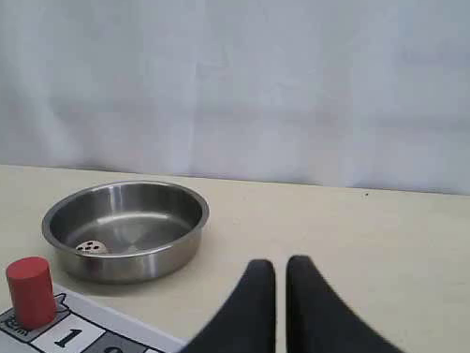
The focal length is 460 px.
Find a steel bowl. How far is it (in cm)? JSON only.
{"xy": [141, 226], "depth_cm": 58.1}
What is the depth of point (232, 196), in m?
0.679
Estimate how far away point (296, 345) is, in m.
0.096
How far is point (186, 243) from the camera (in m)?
0.483
